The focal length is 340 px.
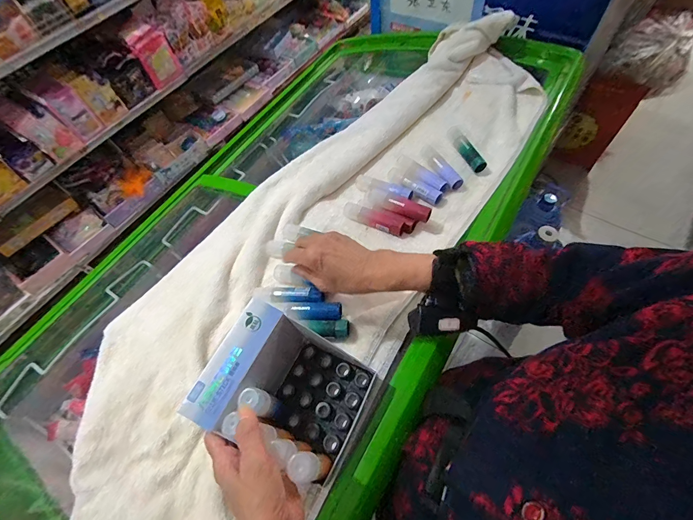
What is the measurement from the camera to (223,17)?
60.86 inches

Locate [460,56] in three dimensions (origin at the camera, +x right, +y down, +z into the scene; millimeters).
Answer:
(232, -415, 695)

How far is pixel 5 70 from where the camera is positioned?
109.9 cm

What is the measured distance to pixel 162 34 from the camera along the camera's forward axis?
140.4cm

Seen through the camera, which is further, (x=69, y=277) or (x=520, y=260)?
(x=69, y=277)

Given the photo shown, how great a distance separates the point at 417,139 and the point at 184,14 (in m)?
1.423

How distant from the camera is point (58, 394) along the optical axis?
0.631 m

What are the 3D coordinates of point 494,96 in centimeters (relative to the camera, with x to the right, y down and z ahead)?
(28.5, -31.5, 65.6)

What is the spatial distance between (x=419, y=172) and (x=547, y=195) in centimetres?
92.5

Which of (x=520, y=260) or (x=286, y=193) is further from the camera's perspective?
(x=286, y=193)

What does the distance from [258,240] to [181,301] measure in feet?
0.455

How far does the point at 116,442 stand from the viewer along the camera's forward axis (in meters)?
0.388

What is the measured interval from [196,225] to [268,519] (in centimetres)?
60.9

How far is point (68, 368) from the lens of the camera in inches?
25.55

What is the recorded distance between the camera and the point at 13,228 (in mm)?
1392

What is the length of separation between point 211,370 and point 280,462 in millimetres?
106

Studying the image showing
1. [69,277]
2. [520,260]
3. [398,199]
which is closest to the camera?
[520,260]

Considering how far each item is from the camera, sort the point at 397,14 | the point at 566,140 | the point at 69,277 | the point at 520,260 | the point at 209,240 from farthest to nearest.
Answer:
the point at 566,140 > the point at 69,277 > the point at 397,14 > the point at 209,240 > the point at 520,260

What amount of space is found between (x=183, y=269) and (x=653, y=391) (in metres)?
0.552

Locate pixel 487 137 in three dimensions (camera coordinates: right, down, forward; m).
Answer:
(0.252, -0.219, 0.607)

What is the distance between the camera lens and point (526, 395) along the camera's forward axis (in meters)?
0.231

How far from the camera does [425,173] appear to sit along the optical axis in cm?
56.8

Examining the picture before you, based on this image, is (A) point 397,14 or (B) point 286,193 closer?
(B) point 286,193
